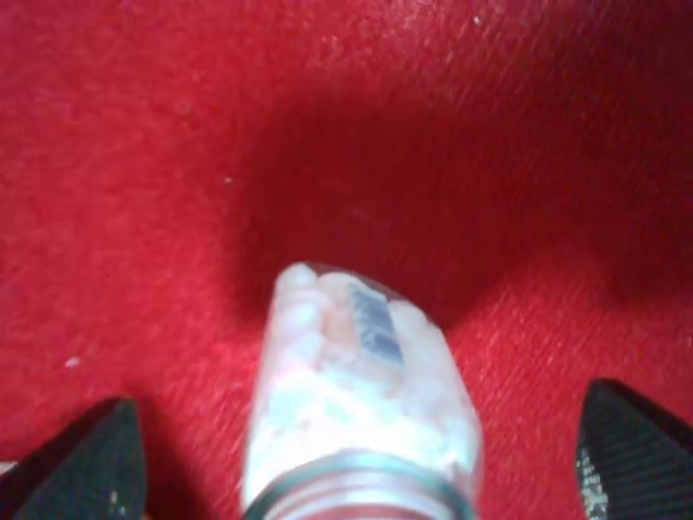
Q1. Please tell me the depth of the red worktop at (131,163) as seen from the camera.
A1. 14.5 cm

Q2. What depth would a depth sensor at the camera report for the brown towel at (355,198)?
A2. can't see any brown towel

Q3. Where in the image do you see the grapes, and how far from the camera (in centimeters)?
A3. no grapes in this image

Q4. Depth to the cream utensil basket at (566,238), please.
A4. can't see any cream utensil basket

